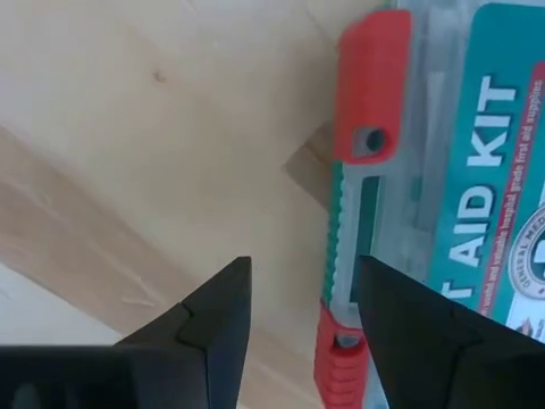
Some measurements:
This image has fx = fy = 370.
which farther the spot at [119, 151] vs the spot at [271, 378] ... the spot at [271, 378]
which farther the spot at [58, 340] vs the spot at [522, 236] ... the spot at [58, 340]
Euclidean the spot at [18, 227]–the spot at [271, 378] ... 118 millimeters
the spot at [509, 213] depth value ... 102 millimeters
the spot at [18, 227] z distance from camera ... 122 millimeters
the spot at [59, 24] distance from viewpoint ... 107 millimeters
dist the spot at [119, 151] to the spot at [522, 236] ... 126 millimeters
